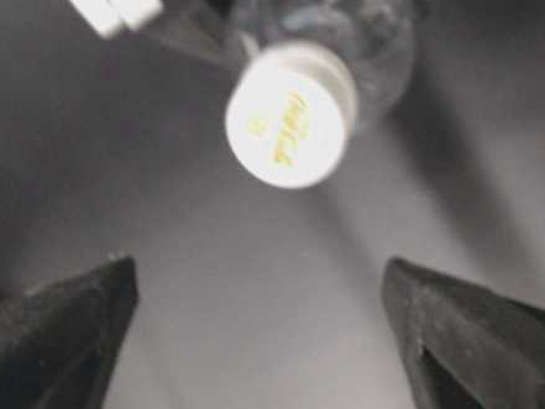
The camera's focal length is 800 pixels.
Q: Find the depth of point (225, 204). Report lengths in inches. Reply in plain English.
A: Along the camera's viewing axis, point (225, 204) is 17.6 inches out.
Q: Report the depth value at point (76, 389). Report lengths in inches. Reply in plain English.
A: Measured from the camera, point (76, 389) is 5.1 inches away.
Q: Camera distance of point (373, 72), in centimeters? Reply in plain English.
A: Point (373, 72) is at a depth of 26.6 centimeters.
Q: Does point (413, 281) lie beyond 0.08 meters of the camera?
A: Yes
